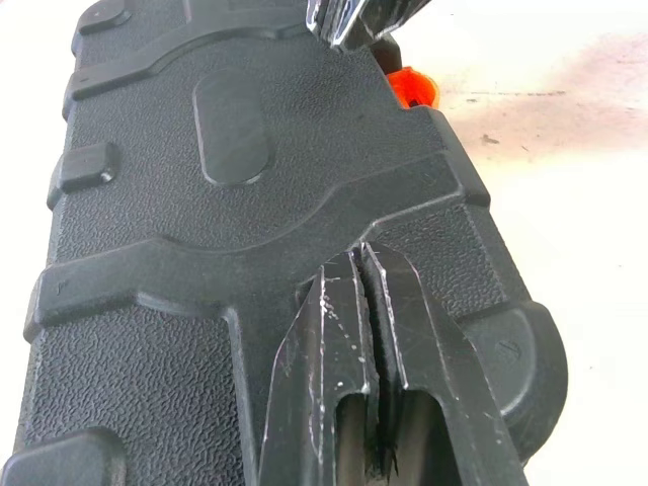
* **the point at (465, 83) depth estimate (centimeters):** 19.5
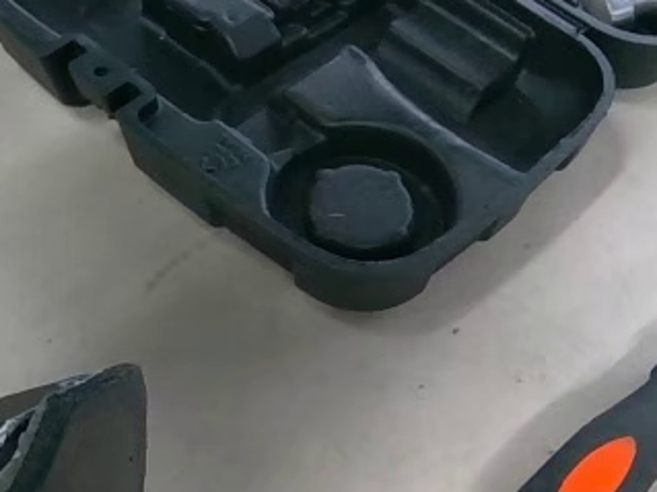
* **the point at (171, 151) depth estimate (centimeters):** 26.5
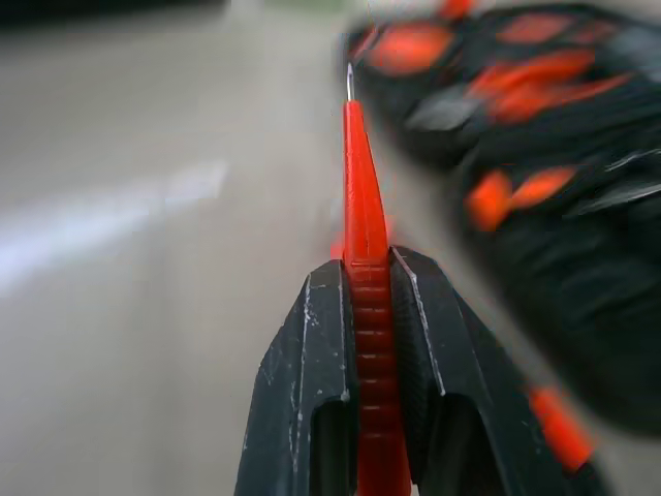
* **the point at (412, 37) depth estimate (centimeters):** 26.4
